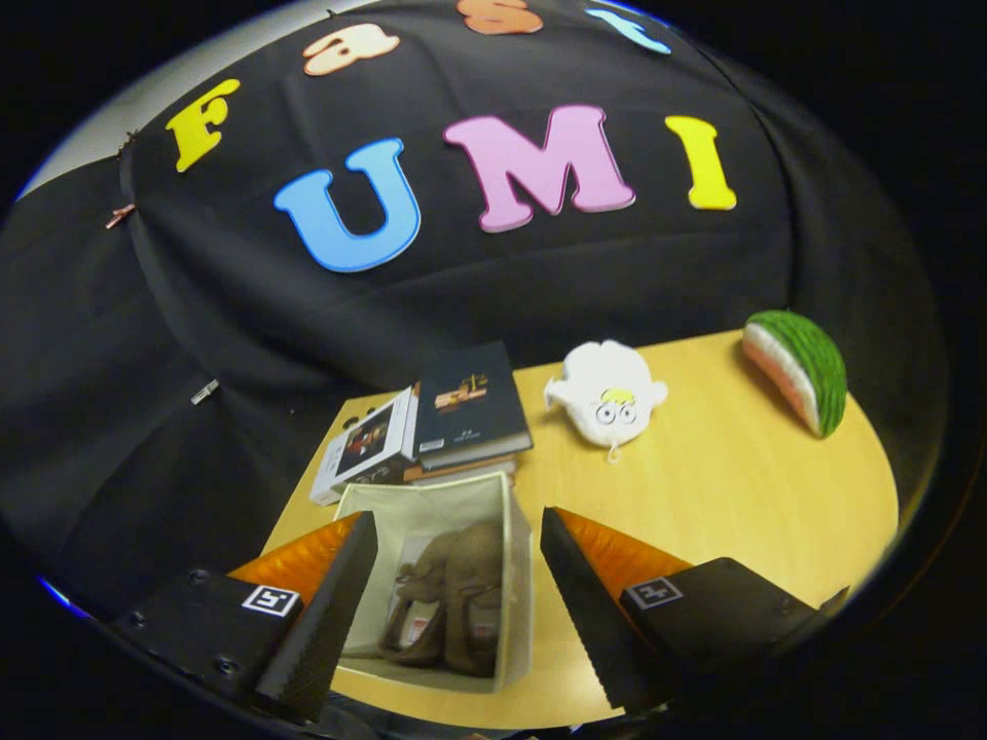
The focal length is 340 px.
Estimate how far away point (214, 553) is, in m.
0.652
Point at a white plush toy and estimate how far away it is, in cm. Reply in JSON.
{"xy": [609, 394], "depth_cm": 46.4}
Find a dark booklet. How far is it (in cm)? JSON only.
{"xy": [472, 428], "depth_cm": 47.0}
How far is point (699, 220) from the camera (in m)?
0.558
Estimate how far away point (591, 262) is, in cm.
66.9
